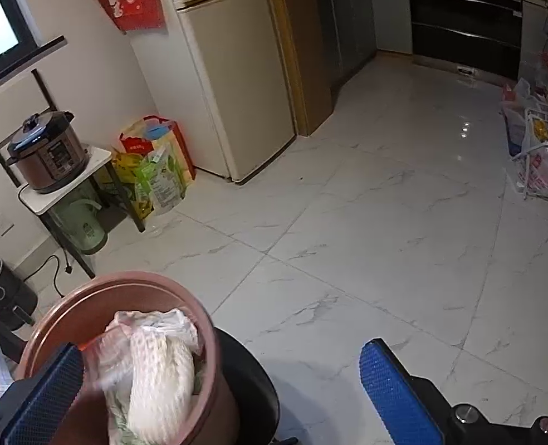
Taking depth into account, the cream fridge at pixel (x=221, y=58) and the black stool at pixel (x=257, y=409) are 124 cm apart.
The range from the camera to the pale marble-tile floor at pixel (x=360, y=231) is 134 cm.
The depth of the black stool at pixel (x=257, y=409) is 49 cm.
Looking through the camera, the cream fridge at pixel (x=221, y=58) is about 126 cm away.
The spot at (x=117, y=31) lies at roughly 141 cm from the camera.
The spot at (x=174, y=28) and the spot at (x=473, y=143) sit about 160 cm from each other.
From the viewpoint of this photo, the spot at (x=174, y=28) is 113 cm away.
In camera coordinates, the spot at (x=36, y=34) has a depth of 112 cm.
